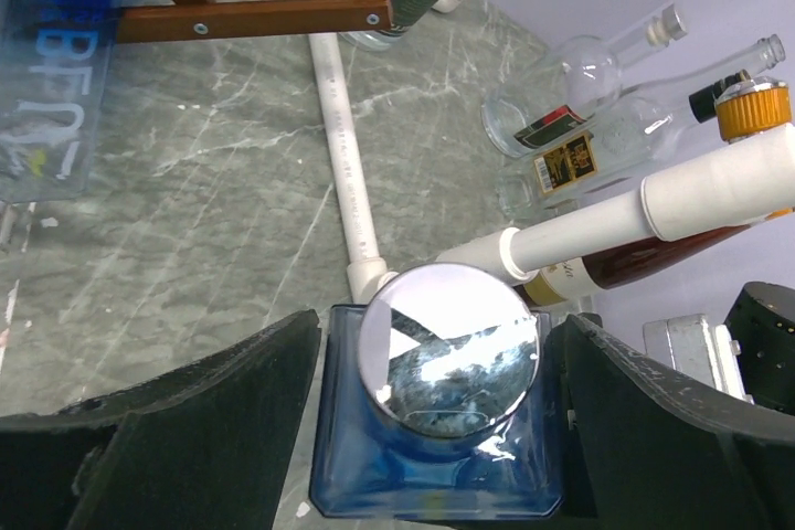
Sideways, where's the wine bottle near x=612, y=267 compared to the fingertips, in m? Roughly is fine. It's 0.15 m right.
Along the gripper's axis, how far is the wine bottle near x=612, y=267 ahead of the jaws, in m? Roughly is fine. 0.22 m or so.
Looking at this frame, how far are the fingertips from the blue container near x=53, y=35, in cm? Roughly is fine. Roughly 28 cm.
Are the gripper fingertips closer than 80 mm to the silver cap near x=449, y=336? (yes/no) yes
